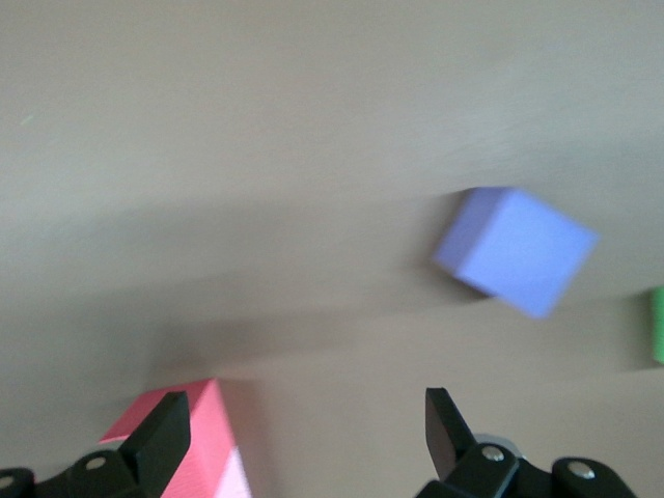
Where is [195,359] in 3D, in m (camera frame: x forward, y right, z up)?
(0.308, -0.107, -0.084)

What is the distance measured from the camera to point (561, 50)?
0.275m

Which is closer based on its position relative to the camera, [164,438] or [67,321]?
[164,438]

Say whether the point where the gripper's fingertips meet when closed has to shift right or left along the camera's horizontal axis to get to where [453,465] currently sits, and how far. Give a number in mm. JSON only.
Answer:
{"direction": "right", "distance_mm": 45}

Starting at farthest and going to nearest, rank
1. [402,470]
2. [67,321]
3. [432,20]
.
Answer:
[402,470] → [67,321] → [432,20]

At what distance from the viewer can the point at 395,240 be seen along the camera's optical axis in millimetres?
294

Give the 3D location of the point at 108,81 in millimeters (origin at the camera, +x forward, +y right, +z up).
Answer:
(276, -157, 117)

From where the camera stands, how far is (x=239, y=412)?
316 mm

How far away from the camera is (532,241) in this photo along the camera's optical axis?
0.769 ft

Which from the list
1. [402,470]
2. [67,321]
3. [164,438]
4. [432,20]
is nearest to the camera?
[164,438]

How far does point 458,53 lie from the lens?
0.900 feet

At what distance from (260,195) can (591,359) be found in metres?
0.284

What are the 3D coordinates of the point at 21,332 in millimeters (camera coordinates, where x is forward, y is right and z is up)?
(304, -239, -63)

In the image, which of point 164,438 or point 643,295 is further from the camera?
point 643,295

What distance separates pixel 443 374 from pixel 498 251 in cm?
12.3

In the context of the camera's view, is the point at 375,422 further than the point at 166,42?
Yes

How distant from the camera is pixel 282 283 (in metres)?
0.299

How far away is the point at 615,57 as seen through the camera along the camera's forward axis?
276 millimetres

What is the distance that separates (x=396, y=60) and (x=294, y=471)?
32.4 cm

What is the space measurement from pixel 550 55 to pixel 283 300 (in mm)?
256

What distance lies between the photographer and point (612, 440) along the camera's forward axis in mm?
322

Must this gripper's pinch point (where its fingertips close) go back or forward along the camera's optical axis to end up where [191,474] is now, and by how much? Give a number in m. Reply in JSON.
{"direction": "forward", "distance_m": 0.090}

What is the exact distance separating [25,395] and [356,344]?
0.862ft

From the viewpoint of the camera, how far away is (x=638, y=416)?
319mm

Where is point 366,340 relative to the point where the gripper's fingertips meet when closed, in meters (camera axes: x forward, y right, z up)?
(0.143, 0.035, -0.009)

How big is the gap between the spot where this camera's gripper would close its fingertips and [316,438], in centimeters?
18.0

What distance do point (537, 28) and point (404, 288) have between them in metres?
0.203
